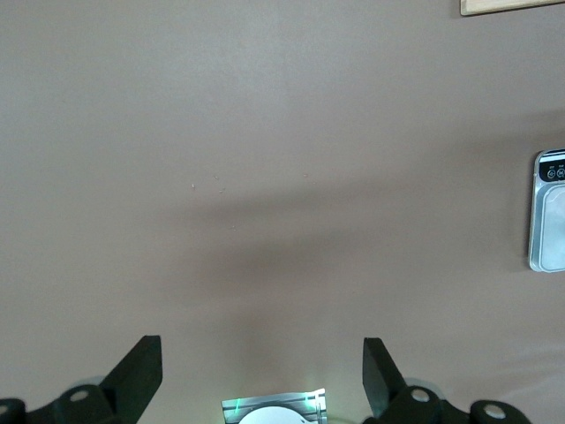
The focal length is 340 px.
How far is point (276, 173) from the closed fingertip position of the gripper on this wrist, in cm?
38.3

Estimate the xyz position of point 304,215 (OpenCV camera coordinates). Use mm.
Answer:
(30, -1, 546)

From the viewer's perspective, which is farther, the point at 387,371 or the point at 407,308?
the point at 407,308

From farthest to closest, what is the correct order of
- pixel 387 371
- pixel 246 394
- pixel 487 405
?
1. pixel 246 394
2. pixel 387 371
3. pixel 487 405

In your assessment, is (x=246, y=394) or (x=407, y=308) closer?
(x=407, y=308)

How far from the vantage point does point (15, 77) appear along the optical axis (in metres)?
0.47

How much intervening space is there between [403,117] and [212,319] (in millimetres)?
455

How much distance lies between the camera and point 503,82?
1.638ft

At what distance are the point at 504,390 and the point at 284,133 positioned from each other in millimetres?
652

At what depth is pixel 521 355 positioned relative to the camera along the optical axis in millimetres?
641

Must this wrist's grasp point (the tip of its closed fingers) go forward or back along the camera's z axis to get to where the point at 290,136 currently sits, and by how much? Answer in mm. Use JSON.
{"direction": "forward", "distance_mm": 346}

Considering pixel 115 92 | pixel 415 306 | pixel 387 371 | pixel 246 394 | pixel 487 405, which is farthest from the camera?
pixel 246 394

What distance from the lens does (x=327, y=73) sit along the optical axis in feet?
1.60

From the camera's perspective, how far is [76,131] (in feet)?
1.63

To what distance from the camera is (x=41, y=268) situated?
556 mm

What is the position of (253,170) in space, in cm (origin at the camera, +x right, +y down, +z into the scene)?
(-4.8, -7.0, 52.3)

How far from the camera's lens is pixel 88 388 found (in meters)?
0.11

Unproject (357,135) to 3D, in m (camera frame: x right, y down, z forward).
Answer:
(0.108, -0.120, 0.513)

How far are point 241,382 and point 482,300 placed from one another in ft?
1.52

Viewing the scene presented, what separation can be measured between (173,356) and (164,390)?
81mm

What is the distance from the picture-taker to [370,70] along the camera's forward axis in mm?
488

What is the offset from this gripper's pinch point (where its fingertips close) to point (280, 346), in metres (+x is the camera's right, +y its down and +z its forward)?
(0.001, 0.174, 0.452)

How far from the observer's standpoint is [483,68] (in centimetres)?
49.3

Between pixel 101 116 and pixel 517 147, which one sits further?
pixel 517 147

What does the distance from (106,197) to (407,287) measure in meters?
0.52

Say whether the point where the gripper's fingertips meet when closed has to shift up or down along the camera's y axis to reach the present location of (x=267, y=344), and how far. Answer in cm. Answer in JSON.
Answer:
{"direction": "down", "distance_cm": 16.8}

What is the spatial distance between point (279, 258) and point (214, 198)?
0.470ft
